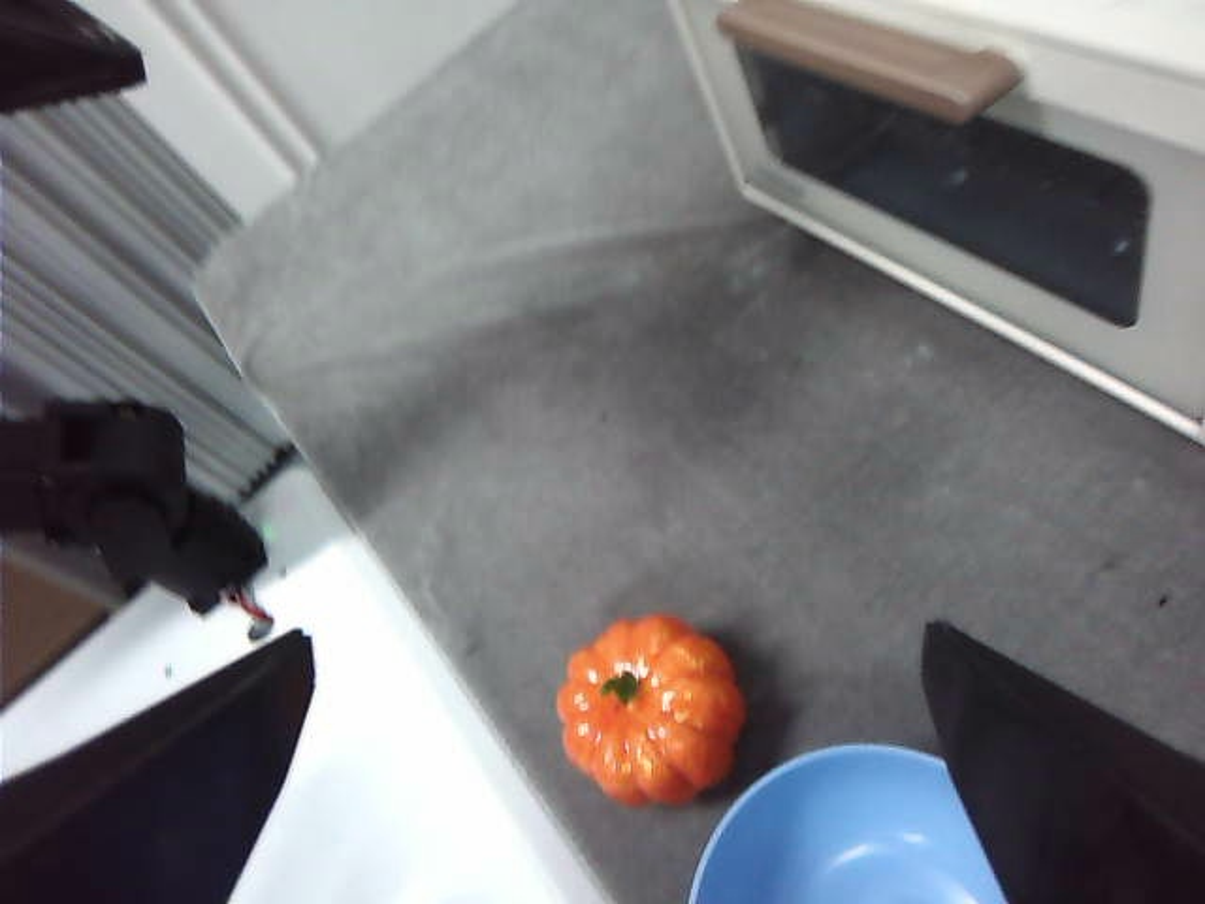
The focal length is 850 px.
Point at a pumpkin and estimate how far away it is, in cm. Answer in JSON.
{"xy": [650, 707], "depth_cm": 35.8}
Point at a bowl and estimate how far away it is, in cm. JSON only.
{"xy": [848, 829], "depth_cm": 33.8}
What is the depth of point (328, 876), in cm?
42.7
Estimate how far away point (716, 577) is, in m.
0.435
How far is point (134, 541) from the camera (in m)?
0.472
